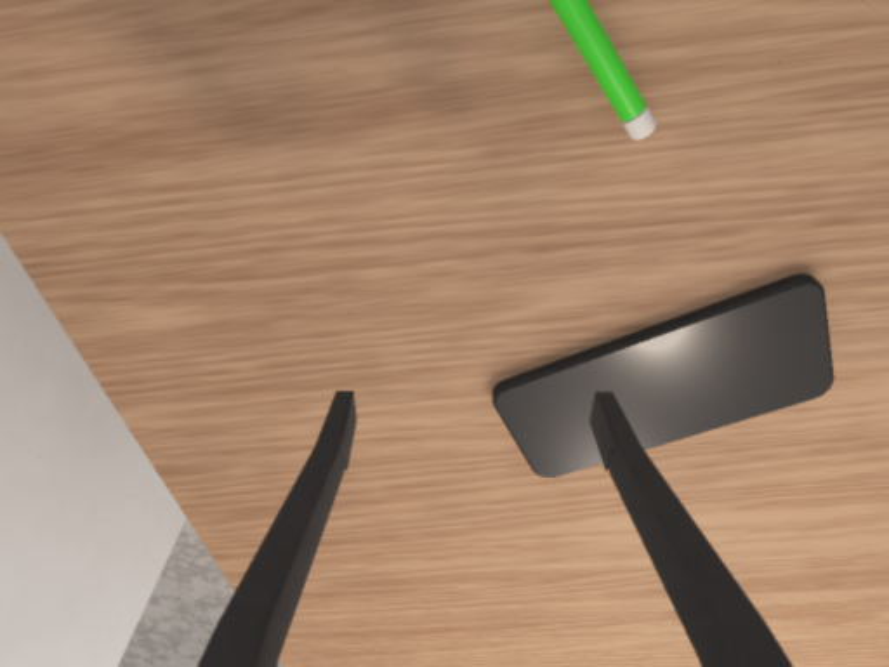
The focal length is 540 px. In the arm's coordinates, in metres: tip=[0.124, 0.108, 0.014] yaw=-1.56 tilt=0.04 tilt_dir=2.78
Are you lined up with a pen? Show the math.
Pen: pixel (605, 65)
Going straight down, the gripper lands at: (466, 260)
Offset right in the picture ≈ 0.044 m
Offset up in the picture ≈ 0.082 m
Picture right, in the arm's axes = (cos(yaw), sin(yaw)) = (cos(-1.56), sin(-1.56)) = (0.011, -1.000)
Picture up, in the arm's axes = (-sin(yaw), cos(yaw)) = (1.000, 0.011)
Move = offset right · picture right + offset up · picture up = 0.044 · (0.011, -1.000) + 0.082 · (1.000, 0.011) = (0.082, -0.043) m
New position = tip + move = (0.124, 0.108) + (0.082, -0.043) = (0.206, 0.065) m
Distance to move = √(0.082² + (-0.043)²) = 0.093 m
Lined up (within 0.02 m)? 0.093 ≥ 0.02, so no
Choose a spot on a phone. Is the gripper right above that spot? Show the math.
Phone: pixel (676, 376)
Going straight down, the gripper lands at: (466, 260)
Offset right in the picture ≈ 0.105 m
Offset up in the picture ≈ -0.059 m
Picture right, in the arm's axes = (cos(yaw), sin(yaw)) = (cos(-1.56), sin(-1.56)) = (0.011, -1.000)
Picture up, in the arm's axes = (-sin(yaw), cos(yaw)) = (1.000, 0.011)
Move = offset right · picture right + offset up · picture up = 0.105 · (0.011, -1.000) + (-0.059) · (1.000, 0.011) = (-0.058, -0.106) m
New position = tip + move = (0.124, 0.108) + (-0.058, -0.106) = (0.066, 0.002) m
Distance to move = √((-0.058)² + (-0.106)²) = 0.121 m
Lined up (within 0.02 m)? 0.121 ≥ 0.02, so no
